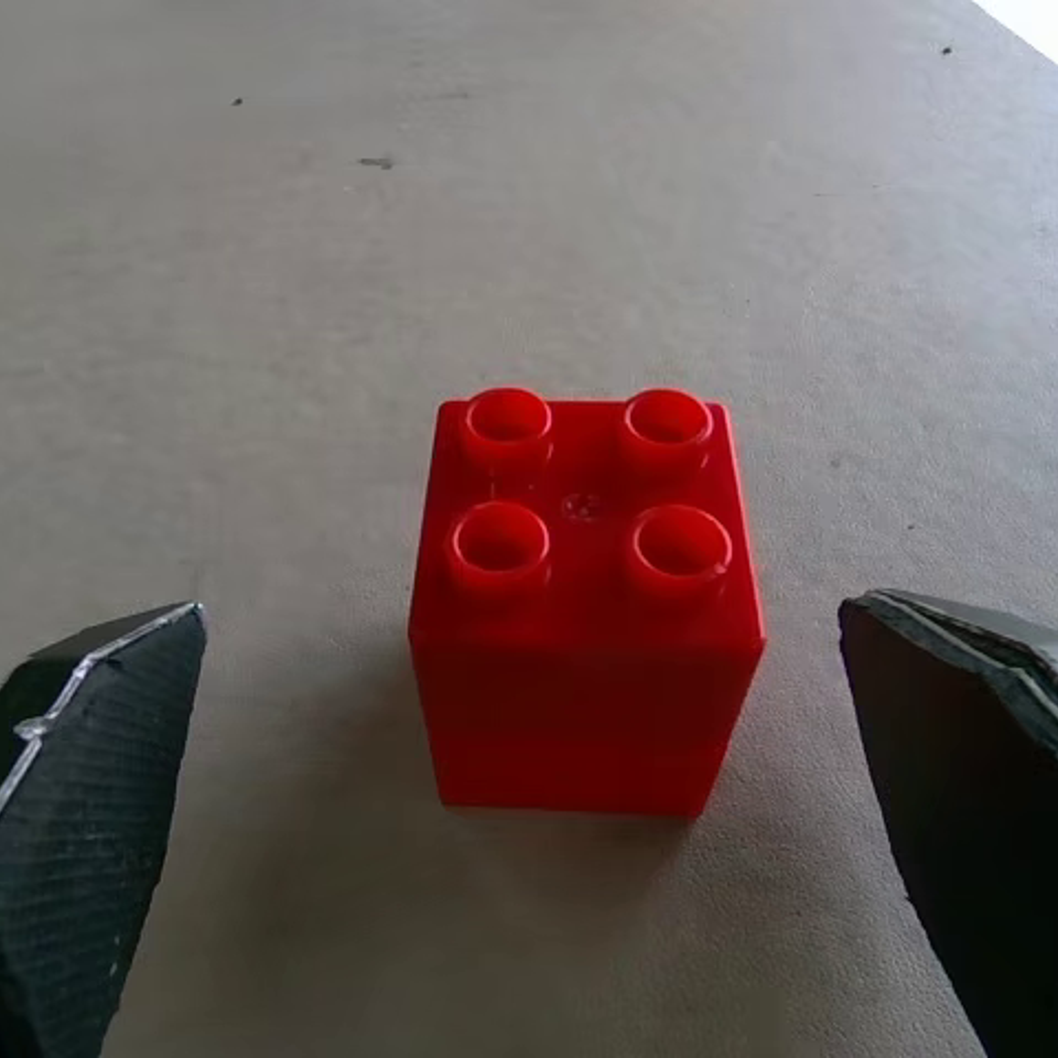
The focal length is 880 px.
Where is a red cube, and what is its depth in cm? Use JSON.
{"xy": [587, 596], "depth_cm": 8.1}
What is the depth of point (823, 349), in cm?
15.2
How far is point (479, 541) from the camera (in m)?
0.082
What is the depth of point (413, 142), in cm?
20.6
